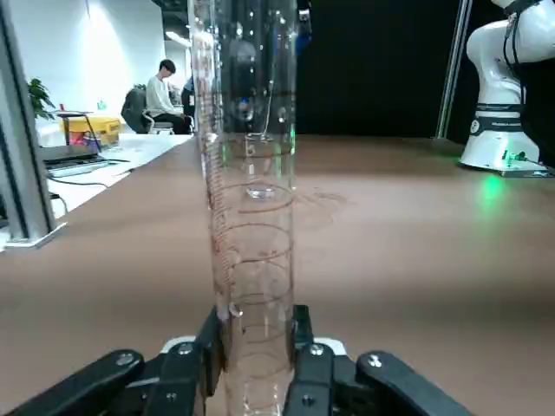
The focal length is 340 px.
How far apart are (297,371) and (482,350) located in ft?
0.90

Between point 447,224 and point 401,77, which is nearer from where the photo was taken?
point 447,224

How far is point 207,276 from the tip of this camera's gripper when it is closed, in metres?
0.26

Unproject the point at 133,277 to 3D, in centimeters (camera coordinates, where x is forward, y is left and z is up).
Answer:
(39.3, 17.1, -7.6)

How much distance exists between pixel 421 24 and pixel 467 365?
1607 millimetres

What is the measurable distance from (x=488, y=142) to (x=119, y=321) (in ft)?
3.32

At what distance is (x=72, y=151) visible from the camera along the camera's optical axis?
91.5 centimetres

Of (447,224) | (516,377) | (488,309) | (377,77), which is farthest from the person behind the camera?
(377,77)

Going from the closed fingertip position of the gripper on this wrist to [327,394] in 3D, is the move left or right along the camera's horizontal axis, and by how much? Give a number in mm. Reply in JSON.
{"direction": "right", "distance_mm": 20}

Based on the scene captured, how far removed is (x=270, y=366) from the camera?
0.12 m

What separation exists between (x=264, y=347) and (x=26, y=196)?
1.503ft

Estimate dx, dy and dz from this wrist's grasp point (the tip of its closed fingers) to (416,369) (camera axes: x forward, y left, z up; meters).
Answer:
(0.118, -0.121, -0.078)

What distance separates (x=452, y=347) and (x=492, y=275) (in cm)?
17.1

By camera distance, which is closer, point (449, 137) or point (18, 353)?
point (18, 353)

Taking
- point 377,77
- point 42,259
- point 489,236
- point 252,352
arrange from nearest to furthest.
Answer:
1. point 252,352
2. point 42,259
3. point 489,236
4. point 377,77

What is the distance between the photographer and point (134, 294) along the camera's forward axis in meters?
0.36

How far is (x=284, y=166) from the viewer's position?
4.00 inches

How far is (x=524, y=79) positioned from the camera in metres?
0.90

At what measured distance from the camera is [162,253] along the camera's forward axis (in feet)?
1.48

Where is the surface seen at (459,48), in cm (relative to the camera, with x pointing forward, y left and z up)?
(148.7, -80.3, 73.2)

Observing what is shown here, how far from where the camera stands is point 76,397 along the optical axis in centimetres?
8.6

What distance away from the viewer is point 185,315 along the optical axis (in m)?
0.33

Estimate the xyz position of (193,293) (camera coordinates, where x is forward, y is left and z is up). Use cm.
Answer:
(36.7, 9.3, -8.8)

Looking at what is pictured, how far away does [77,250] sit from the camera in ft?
1.49

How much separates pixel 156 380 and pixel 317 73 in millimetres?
1616

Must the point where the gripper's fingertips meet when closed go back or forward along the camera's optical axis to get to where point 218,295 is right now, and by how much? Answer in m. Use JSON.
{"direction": "back", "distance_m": 0.038}
